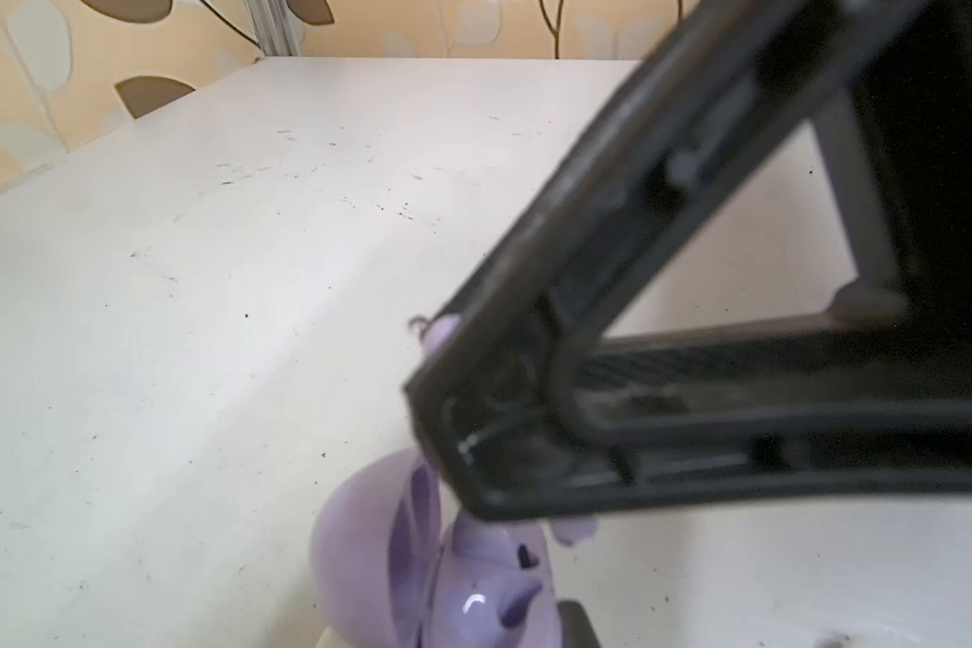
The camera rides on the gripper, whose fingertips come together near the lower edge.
**Question:** Per the end effector's camera, does it need to go up or down to point at the lavender charging case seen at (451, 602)?
**Answer:** It's up.

